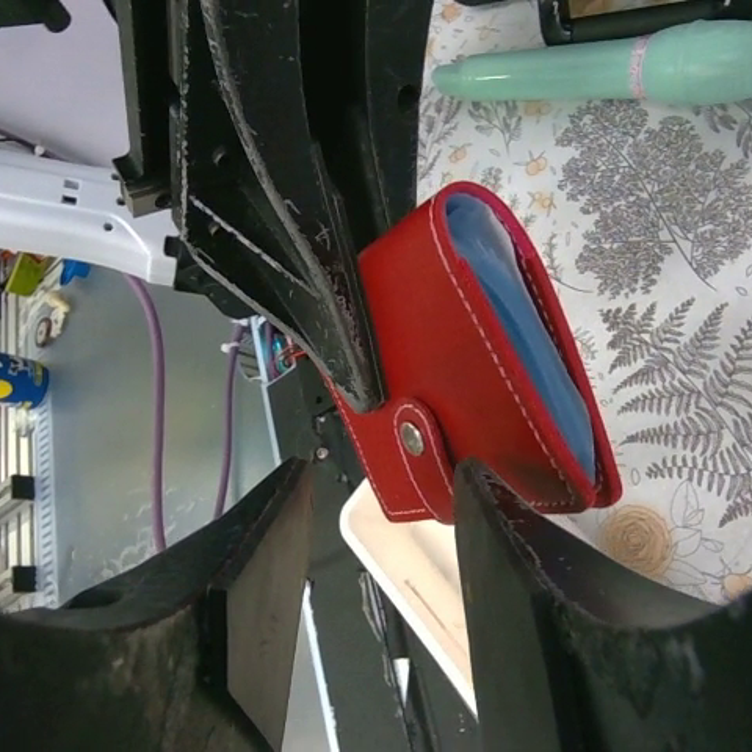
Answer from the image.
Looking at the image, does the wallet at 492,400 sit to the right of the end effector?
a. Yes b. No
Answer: a
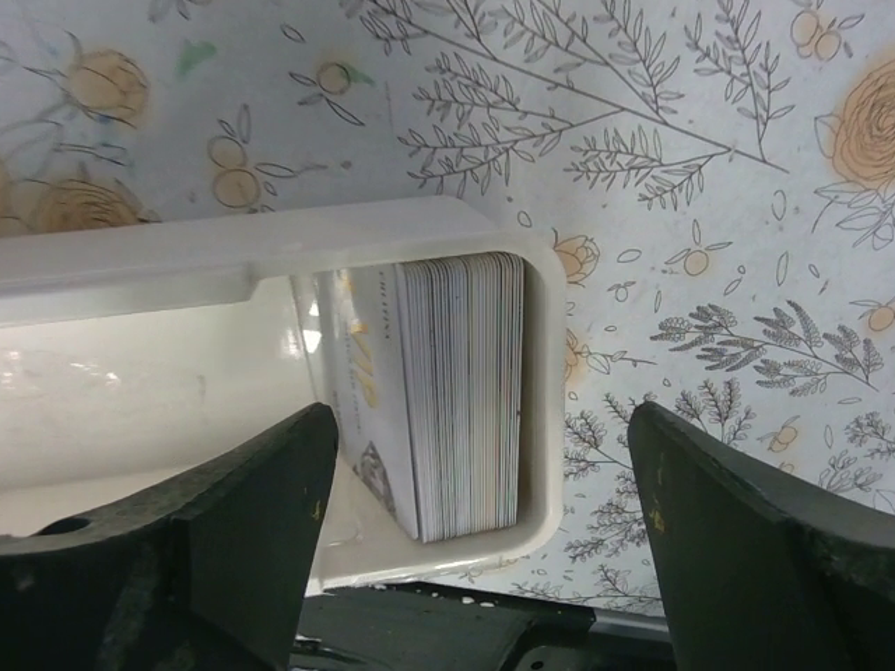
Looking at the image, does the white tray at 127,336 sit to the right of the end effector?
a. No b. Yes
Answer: a
